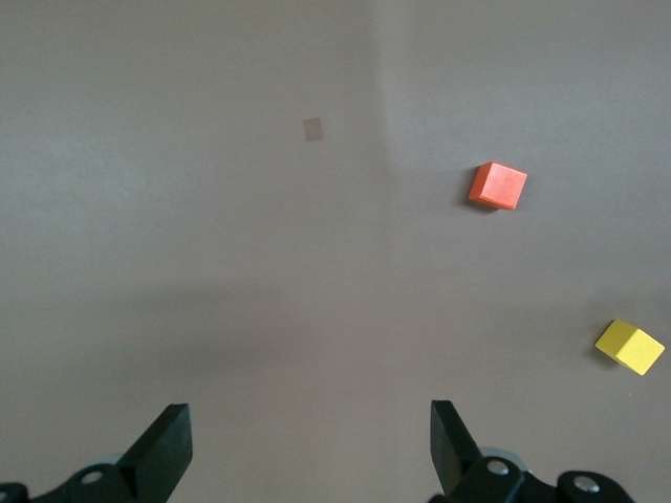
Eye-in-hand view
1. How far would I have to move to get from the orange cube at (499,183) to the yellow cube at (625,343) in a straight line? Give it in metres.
Roughly 0.285 m.
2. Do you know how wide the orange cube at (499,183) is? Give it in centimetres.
Roughly 6.1 cm.
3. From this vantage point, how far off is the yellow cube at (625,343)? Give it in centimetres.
Roughly 55.2 cm.
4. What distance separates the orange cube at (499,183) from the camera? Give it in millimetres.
Roughly 517 mm.
